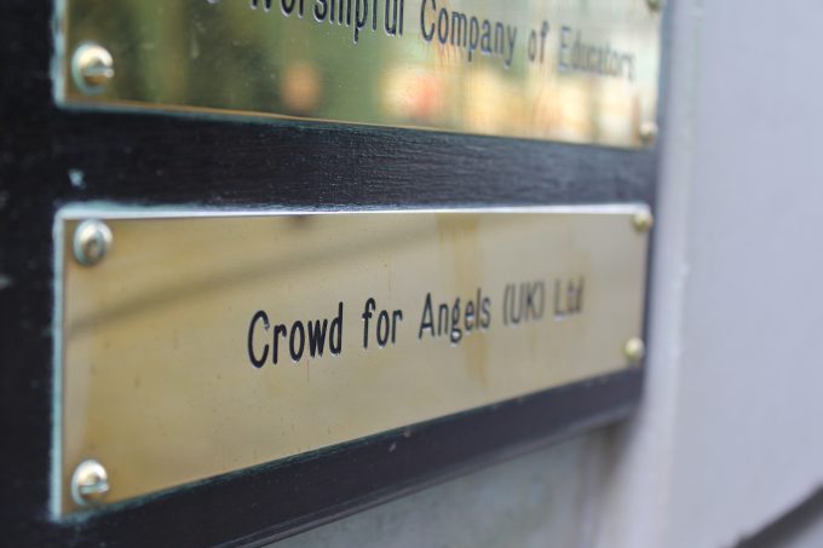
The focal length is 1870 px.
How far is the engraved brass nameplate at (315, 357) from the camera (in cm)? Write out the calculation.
Opposite edges: (57, 357), (643, 353)
Physical size ≈ 13.8 cm
Size in pixels = √((643 − 57)² + (357 − 353)²) = 586 px
Depth = focal length × physical size / size in pixels = 1870 × 13.8 / 586 = 44.0 cm
